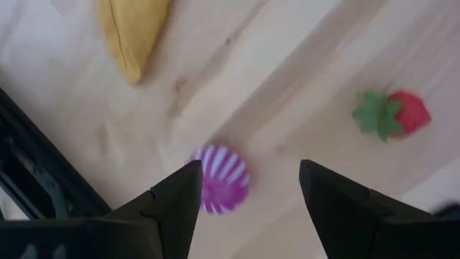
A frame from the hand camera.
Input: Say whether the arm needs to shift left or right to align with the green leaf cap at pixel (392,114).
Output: Right.
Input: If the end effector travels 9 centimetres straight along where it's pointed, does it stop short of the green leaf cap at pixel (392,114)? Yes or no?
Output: No.
